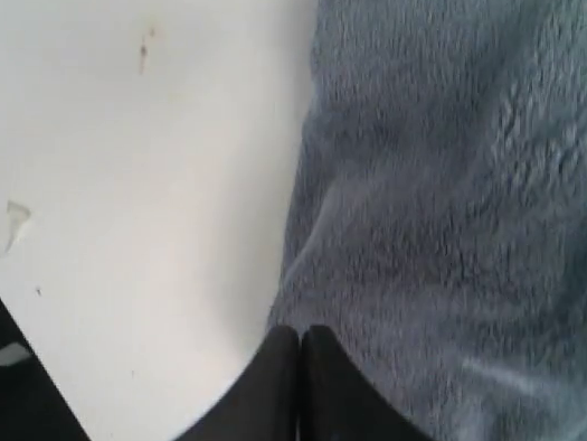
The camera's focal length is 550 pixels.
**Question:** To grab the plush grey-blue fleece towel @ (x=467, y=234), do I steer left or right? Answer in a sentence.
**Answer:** To line up with the plush grey-blue fleece towel, the gripper must shift right.

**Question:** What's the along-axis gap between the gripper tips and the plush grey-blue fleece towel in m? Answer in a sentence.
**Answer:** Looking down the gripper's axis, the fingertips are behind the plush grey-blue fleece towel by 0.030 m.

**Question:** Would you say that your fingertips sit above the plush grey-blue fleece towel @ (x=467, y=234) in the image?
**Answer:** No.

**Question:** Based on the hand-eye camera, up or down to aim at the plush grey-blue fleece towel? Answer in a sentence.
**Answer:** In the wrist camera frame, the gripper points at the plush grey-blue fleece towel by going up.

